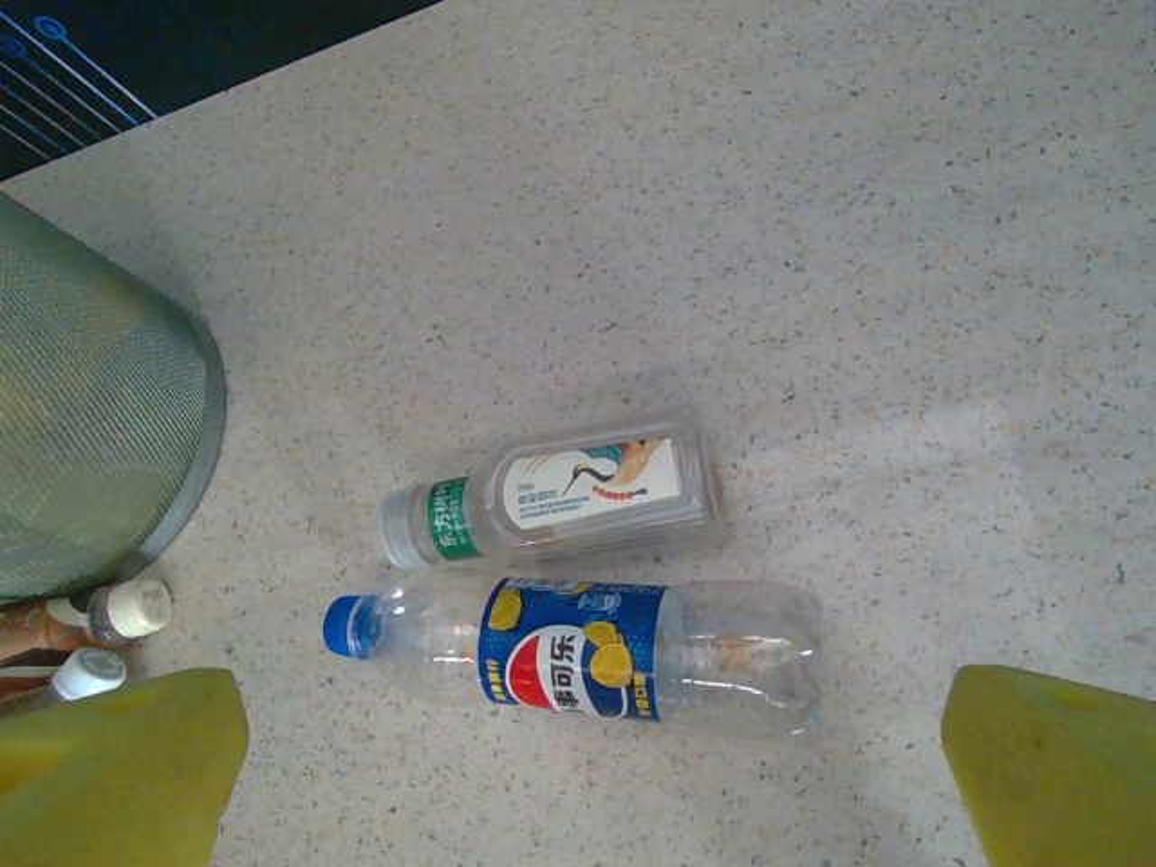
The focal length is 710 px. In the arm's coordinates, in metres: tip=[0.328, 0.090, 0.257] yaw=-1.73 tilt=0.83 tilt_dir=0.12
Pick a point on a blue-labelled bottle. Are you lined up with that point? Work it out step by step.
Blue-labelled bottle: at (596, 660)
Where the gripper would land if lowered vertically: (748, 684)
Offset right in the image ≈ -0.054 m
Offset up in the image ≈ 0.010 m
Image right, in the arm's axes = (cos(yaw), sin(yaw)) = (cos(-1.73), sin(-1.73)) = (-0.159, -0.987)
Image up, in the arm's axes = (-sin(yaw), cos(yaw)) = (0.987, -0.159)
Move = offset right × image right + offset up × image up = -0.054 × (-0.159, -0.987) + 0.010 × (0.987, -0.159) = (0.018, 0.052) m
Goal = tip + move = (0.328, 0.090) + (0.018, 0.052) = (0.346, 0.142) m
Distance to move = √(0.018² + 0.052²) = 0.055 m
Lined up (within 0.02 m)? 0.055 ≥ 0.02, so no
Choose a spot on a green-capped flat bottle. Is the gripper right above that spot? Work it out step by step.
Green-capped flat bottle: at (569, 490)
Where the gripper would land if lowered vertically: (748, 684)
Offset right in the image ≈ -0.064 m
Offset up in the image ≈ 0.080 m
Image right, in the arm's axes = (cos(yaw), sin(yaw)) = (cos(-1.73), sin(-1.73)) = (-0.159, -0.987)
Image up, in the arm's axes = (-sin(yaw), cos(yaw)) = (0.987, -0.159)
Move = offset right × image right + offset up × image up = -0.064 × (-0.159, -0.987) + 0.080 × (0.987, -0.159) = (0.089, 0.050) m
Goal = tip + move = (0.328, 0.090) + (0.089, 0.050) = (0.417, 0.140) m
Distance to move = √(0.089² + 0.050²) = 0.102 m
Lined up (within 0.02 m)? 0.102 ≥ 0.02, so no
